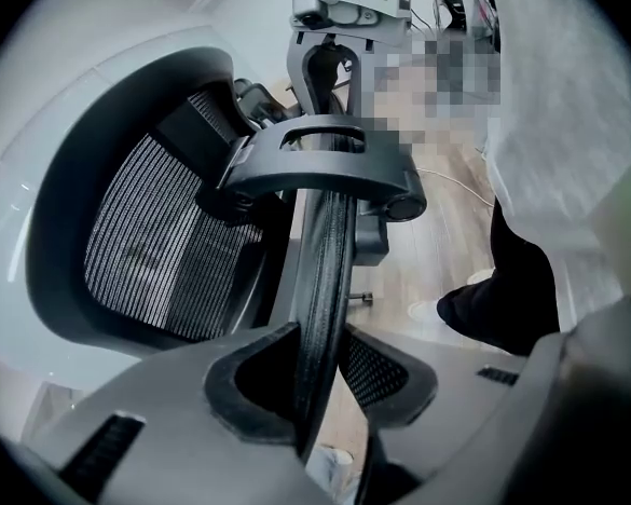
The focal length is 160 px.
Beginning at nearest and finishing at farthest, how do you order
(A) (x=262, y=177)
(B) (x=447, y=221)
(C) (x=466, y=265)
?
(A) (x=262, y=177) → (C) (x=466, y=265) → (B) (x=447, y=221)

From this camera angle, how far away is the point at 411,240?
2.678ft

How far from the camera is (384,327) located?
72.7 centimetres

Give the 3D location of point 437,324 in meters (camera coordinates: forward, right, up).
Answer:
(0.614, 0.561, -0.337)

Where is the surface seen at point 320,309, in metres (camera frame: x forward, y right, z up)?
(0.083, 0.003, -0.030)

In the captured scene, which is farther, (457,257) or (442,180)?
(442,180)

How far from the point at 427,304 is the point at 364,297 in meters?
0.32

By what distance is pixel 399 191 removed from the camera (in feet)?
0.28

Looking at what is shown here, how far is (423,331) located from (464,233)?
55.0 cm

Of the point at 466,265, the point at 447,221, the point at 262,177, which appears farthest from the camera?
the point at 447,221

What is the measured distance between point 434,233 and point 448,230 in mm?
81

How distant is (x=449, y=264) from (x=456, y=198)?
419 mm

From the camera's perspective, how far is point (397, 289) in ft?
2.52

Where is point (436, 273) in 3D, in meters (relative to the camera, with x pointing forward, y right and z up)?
(0.695, 0.599, -0.108)

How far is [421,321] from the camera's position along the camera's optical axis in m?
0.66

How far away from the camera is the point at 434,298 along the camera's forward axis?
66.4 centimetres

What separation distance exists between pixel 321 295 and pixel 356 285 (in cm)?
83.4

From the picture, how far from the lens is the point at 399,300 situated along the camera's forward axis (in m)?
0.74

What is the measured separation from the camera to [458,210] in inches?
28.25

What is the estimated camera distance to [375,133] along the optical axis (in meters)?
0.09

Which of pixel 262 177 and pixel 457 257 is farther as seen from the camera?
pixel 457 257

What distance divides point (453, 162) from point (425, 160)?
0.645 feet

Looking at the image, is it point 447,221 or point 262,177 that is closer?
point 262,177
